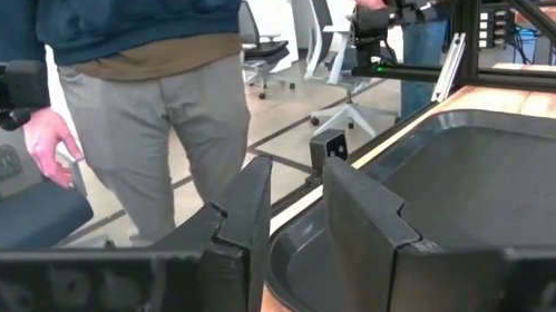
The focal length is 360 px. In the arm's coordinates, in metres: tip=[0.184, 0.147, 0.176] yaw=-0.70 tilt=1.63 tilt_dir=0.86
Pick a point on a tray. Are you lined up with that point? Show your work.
Tray: pixel (515, 176)
Where the gripper would land if it went straight down: below the image
Gap right in the image ≈ 0.238 m
Gap up in the image ≈ 0.273 m
Image right, in the arm's axes = (cos(yaw), sin(yaw)) = (cos(-0.70), sin(-0.70)) = (0.765, -0.644)
Image up, in the arm's axes = (-sin(yaw), cos(yaw)) = (0.644, 0.765)
Move = gap right × image right + gap up × image up = 0.238 × (0.765, -0.644) + 0.273 × (0.644, 0.765) = (0.358, 0.056) m
Target = tip + move = (0.184, 0.147) + (0.358, 0.056) = (0.542, 0.203) m
Distance to move = √(0.358² + 0.056²) = 0.362 m
Lined up (within 0.02 m)? 0.362 ≥ 0.02, so no
